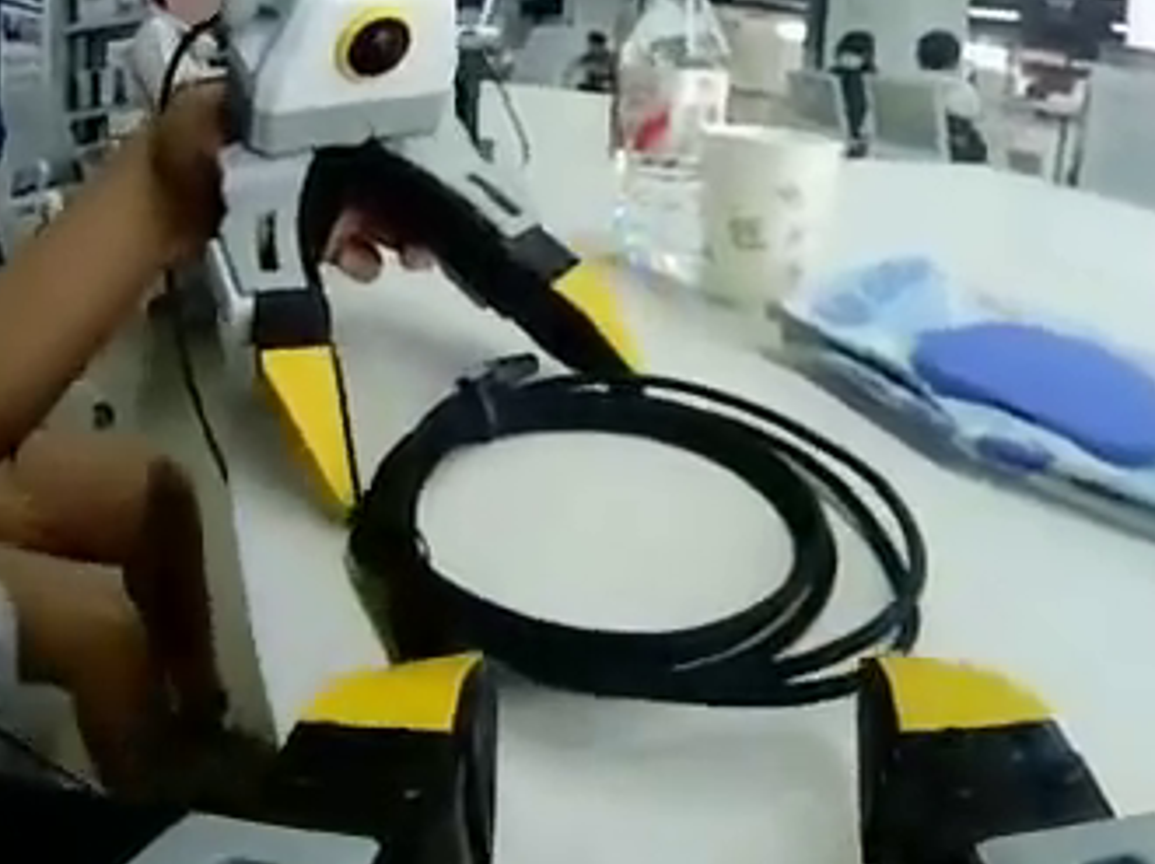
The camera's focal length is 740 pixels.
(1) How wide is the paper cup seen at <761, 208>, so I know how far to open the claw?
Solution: 2.3 inches
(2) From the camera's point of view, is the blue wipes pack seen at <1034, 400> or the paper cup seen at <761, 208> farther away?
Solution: the paper cup
